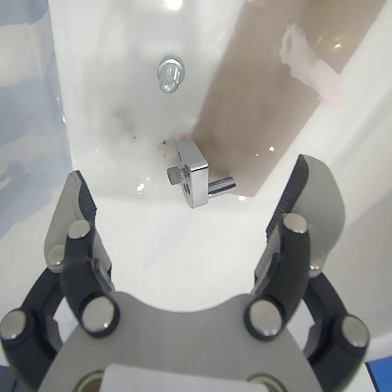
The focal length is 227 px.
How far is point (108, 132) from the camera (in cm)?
13.0
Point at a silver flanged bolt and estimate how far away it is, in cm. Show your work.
Pixel: (169, 73)
Endpoints: (166, 58), (175, 90)
Apparent span = √((175 − 166)² + (90 − 58)²) = 33 px
Real span ≈ 1.6 cm
Depth = focal length × real span / apparent span = 227 × 1.6 / 33 = 11.0 cm
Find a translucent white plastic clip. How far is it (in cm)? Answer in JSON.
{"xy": [308, 66], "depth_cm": 10.9}
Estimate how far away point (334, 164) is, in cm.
15.5
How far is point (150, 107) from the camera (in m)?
0.121
